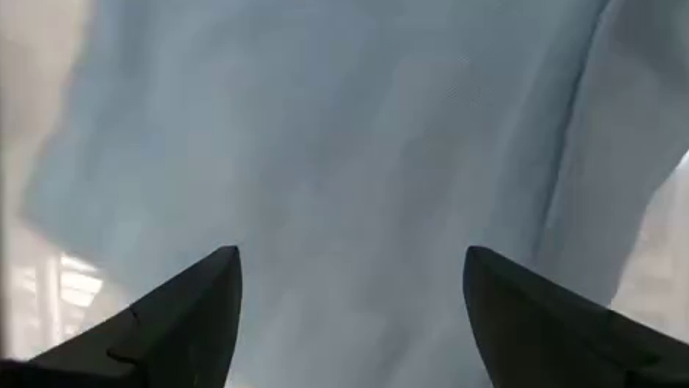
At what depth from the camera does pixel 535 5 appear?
0.559 ft

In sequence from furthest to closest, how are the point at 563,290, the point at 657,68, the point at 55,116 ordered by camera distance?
the point at 55,116 → the point at 657,68 → the point at 563,290

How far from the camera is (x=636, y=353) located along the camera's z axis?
0.212 feet

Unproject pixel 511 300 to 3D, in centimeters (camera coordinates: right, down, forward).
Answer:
(3.0, 1.9, 8.7)

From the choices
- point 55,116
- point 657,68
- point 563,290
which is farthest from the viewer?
point 55,116

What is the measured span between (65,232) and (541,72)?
0.28m

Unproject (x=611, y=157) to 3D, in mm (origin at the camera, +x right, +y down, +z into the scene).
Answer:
(93, -13, 172)

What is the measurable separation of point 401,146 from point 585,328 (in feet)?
0.43

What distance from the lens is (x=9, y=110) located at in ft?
0.95

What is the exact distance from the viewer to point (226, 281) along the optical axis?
0.09m

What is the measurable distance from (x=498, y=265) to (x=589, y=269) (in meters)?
0.10

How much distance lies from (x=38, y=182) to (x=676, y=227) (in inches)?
13.12

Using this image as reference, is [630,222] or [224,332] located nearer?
[224,332]

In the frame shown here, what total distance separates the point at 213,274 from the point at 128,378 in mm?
33

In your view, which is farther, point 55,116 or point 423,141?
point 55,116

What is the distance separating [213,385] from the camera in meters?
0.08

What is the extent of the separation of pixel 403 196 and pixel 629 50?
0.09 metres

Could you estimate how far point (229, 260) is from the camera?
94 millimetres

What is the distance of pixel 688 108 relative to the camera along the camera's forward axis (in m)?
0.17

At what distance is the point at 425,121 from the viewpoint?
0.19 metres

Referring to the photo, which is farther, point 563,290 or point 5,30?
point 5,30

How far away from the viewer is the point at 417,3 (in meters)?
0.19

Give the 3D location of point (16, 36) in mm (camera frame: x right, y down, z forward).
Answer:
(-207, -100, 282)
